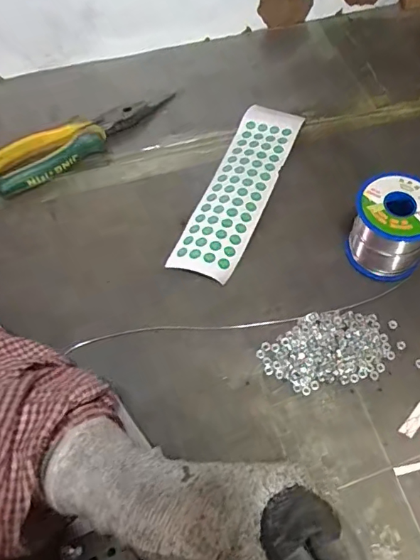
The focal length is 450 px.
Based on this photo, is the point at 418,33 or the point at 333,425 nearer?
the point at 333,425

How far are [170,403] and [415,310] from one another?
20.6cm

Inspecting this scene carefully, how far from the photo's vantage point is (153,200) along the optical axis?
438 millimetres

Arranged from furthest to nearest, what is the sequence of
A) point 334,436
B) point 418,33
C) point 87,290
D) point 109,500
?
point 418,33 > point 87,290 > point 334,436 > point 109,500

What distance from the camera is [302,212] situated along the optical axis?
0.415 metres

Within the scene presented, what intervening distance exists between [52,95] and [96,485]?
0.448m

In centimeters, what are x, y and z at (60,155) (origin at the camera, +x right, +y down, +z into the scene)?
(-13.6, -11.7, 45.4)

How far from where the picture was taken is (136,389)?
350 millimetres

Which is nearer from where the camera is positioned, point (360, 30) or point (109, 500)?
point (109, 500)

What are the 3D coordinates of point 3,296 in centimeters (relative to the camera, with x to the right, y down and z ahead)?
(-15.6, 1.3, 38.6)

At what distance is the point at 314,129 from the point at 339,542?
381 millimetres

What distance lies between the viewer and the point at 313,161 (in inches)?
17.34

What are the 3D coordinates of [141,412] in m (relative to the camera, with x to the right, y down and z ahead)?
(-0.047, 0.096, 0.344)

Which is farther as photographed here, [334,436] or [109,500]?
[334,436]

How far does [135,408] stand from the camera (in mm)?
345

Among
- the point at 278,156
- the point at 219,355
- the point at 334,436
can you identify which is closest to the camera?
the point at 334,436

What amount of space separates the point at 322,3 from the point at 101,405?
1.786 ft

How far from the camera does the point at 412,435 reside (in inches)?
11.92

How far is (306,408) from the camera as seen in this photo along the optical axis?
1.069 feet

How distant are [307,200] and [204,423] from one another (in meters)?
0.221

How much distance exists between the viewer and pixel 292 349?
13.46 inches

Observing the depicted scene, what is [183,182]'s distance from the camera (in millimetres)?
445

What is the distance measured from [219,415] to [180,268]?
12.5 centimetres
